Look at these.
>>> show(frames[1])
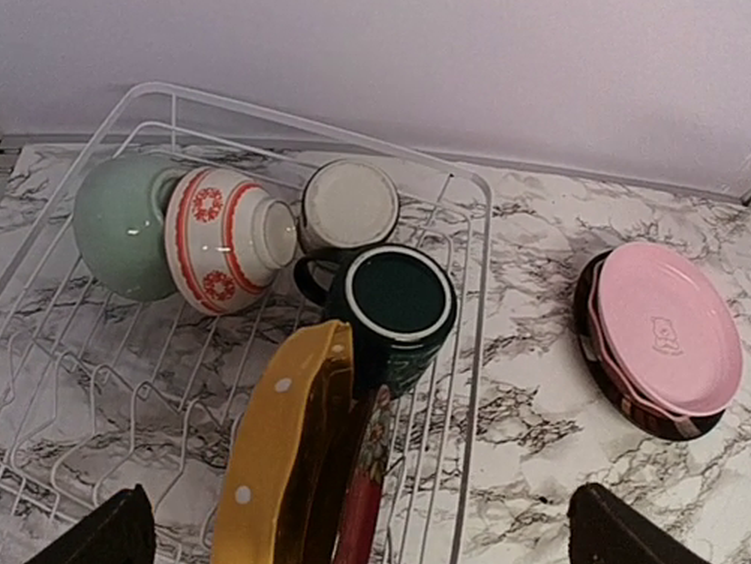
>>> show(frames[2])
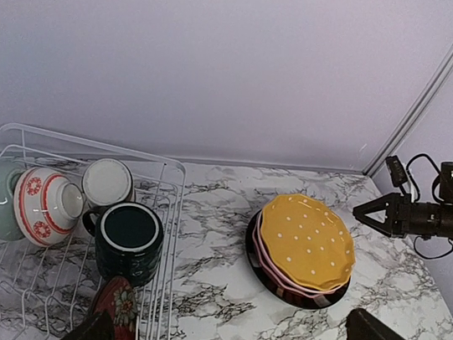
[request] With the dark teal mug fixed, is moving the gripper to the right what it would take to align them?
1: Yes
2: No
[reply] 2: No
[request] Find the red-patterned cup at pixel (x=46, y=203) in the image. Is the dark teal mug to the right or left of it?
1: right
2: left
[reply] 1: right
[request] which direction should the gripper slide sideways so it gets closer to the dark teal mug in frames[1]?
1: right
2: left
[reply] 1: right
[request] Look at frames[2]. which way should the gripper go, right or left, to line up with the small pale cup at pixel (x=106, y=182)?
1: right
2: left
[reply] 2: left
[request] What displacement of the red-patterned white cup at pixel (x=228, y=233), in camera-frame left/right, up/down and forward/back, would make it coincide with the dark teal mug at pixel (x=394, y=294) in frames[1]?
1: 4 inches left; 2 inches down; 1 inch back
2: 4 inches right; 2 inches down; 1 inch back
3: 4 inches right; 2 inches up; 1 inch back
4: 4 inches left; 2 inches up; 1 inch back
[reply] 2: 4 inches right; 2 inches down; 1 inch back
